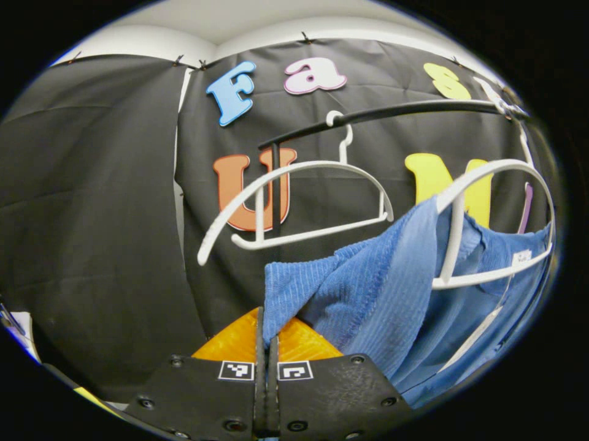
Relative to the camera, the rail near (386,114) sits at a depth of 18.4 cm.
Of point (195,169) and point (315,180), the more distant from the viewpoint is point (195,169).
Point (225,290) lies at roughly 67.9 cm from the camera.
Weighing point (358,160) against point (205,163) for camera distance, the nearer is point (358,160).
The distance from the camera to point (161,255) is 56.9 cm.
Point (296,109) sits 54.7 cm from the camera.
